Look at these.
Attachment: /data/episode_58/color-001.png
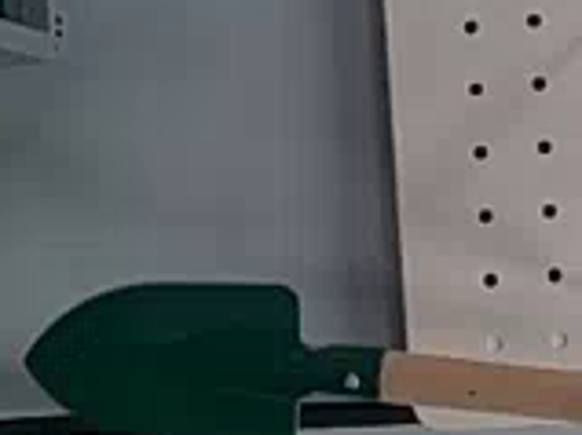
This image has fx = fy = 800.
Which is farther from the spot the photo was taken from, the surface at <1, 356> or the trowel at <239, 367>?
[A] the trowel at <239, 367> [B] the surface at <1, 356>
[B]
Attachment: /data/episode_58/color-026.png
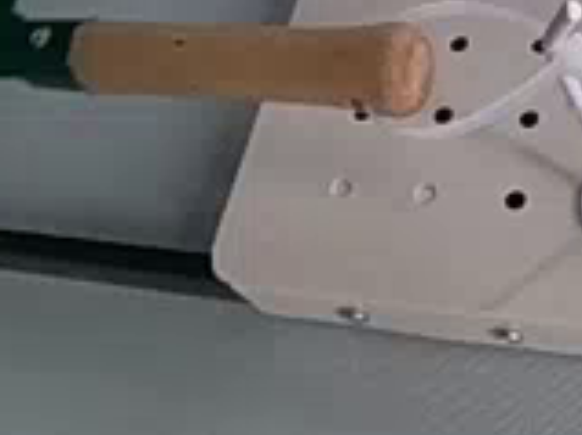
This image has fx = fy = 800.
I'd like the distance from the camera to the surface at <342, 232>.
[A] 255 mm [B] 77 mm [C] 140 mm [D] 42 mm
[A]
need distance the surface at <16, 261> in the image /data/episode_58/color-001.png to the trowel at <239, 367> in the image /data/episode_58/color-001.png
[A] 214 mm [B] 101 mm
[A]
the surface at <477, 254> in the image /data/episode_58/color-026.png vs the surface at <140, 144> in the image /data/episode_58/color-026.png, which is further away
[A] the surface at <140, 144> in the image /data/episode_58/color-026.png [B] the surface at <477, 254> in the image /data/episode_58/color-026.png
[A]
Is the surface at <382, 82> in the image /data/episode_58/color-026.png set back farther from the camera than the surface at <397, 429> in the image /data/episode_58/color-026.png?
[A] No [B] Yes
[A]
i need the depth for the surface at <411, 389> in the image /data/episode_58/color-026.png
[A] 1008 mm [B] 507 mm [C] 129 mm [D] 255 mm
[D]
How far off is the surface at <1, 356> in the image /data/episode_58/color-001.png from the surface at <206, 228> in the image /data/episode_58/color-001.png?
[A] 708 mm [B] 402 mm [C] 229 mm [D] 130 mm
[D]
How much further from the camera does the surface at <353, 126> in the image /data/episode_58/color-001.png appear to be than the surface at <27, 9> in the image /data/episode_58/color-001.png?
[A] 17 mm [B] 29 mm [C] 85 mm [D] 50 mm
[C]
